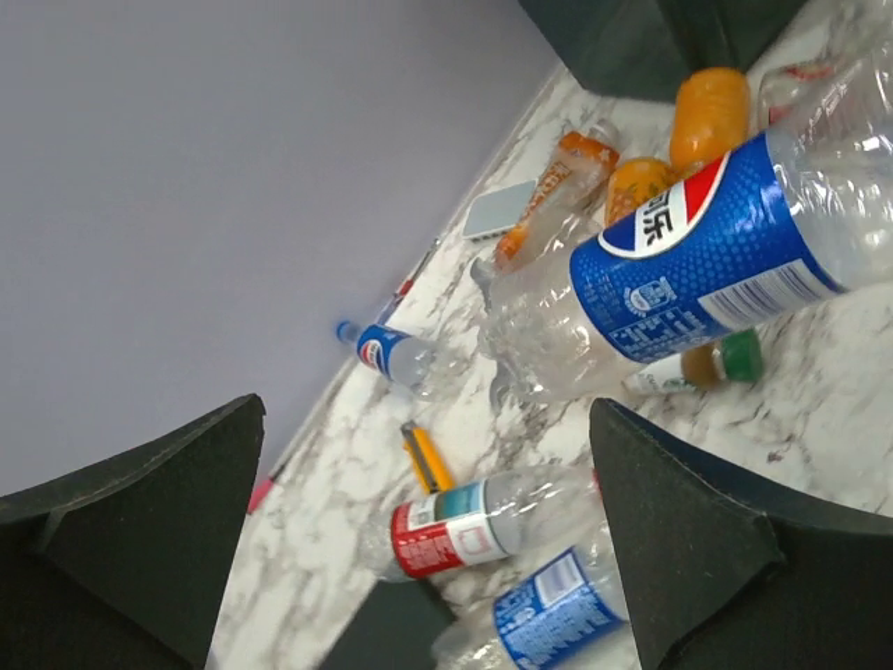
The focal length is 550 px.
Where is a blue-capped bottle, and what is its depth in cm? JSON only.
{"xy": [423, 366], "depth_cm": 60.5}
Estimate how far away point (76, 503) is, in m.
0.078
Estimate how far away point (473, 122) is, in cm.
75.2
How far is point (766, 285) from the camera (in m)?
0.170
